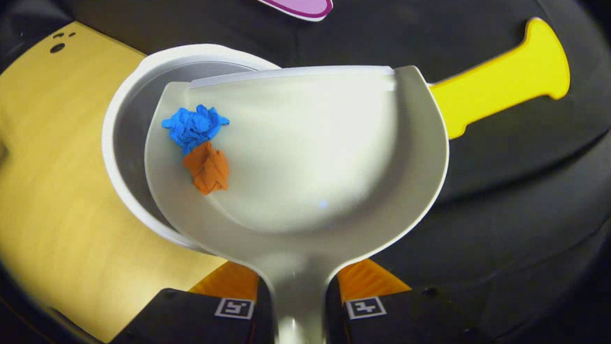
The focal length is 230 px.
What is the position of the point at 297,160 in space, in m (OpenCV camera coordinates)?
(-0.005, -0.009, 0.159)

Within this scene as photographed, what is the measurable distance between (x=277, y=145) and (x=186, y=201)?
0.08m

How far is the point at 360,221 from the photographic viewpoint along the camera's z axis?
0.14 metres

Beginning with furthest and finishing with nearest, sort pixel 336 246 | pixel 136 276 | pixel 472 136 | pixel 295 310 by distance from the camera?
1. pixel 472 136
2. pixel 136 276
3. pixel 336 246
4. pixel 295 310

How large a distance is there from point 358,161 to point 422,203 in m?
0.06

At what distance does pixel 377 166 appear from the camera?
158 mm

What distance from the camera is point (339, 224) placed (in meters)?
0.15

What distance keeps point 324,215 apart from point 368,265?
51 mm

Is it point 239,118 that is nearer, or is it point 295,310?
point 295,310

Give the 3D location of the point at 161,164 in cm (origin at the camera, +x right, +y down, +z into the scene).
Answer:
(-10.3, -0.3, 13.7)

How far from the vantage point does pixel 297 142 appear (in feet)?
0.53

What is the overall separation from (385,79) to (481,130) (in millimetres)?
389

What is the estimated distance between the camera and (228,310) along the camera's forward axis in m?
0.07

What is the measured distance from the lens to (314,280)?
0.354 ft

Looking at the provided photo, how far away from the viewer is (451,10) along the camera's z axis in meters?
0.17

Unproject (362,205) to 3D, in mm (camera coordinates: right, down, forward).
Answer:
(40, 27, 151)

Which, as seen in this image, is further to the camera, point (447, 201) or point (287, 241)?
point (447, 201)

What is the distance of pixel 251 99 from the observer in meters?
0.16

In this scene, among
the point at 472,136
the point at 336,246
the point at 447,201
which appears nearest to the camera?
the point at 336,246

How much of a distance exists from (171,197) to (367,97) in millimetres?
165

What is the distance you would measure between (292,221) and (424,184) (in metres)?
0.09

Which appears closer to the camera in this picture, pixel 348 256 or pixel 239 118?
pixel 348 256

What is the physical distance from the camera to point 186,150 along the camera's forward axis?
159 mm
